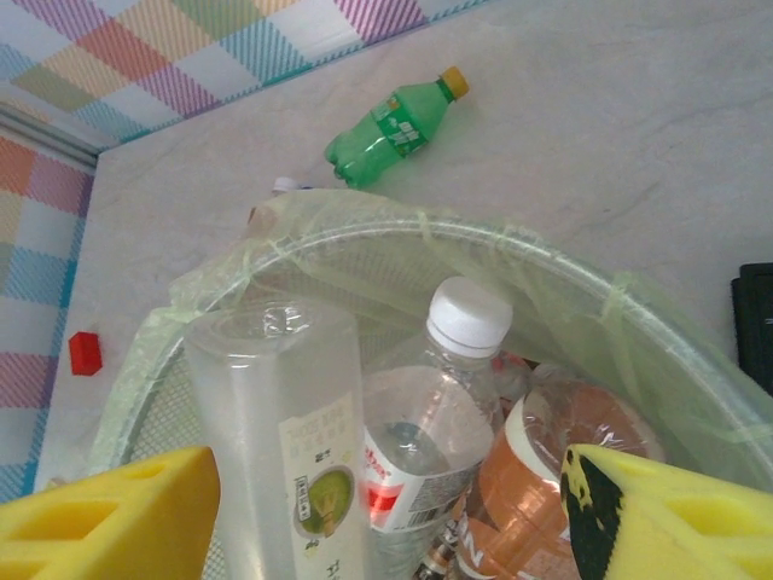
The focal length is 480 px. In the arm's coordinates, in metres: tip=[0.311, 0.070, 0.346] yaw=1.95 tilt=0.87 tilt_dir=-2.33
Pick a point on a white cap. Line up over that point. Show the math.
White cap: at (468, 320)
Spot straight below the gripper: (504, 456)
Gap right in the picture: about -0.005 m
Gap up in the picture: about 0.048 m
Picture right, in the arm's axes = (cos(yaw), sin(yaw)) = (cos(1.95), sin(1.95)) = (-0.370, 0.929)
Picture up, in the arm's axes = (-sin(yaw), cos(yaw)) = (-0.929, -0.370)
Move = gap right * picture right + gap up * picture up = -0.005 * (-0.370, 0.929) + 0.048 * (-0.929, -0.370) = (-0.043, -0.022) m
Target = tip + move = (0.311, 0.070) + (-0.043, -0.022) = (0.268, 0.048) m
Distance to move = sqrt((-0.043)^2 + (-0.022)^2) = 0.048 m
Lined up before the move (within 0.02 m)? 0.048 >= 0.02, so no
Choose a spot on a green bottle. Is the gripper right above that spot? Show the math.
Green bottle: at (401, 123)
Spot straight below the gripper: (504, 456)
Gap right in the picture: about -0.117 m
Gap up in the picture: about 0.305 m
Picture right, in the arm's axes = (cos(yaw), sin(yaw)) = (cos(1.95), sin(1.95)) = (-0.370, 0.929)
Picture up, in the arm's axes = (-sin(yaw), cos(yaw)) = (-0.929, -0.370)
Move = gap right * picture right + gap up * picture up = -0.117 * (-0.370, 0.929) + 0.305 * (-0.929, -0.370) = (-0.240, -0.222) m
Target = tip + move = (0.311, 0.070) + (-0.240, -0.222) = (0.071, -0.152) m
Distance to move = sqrt((-0.240)^2 + (-0.222)^2) = 0.327 m
Lined up (within 0.02 m)? 0.327 >= 0.02, so no
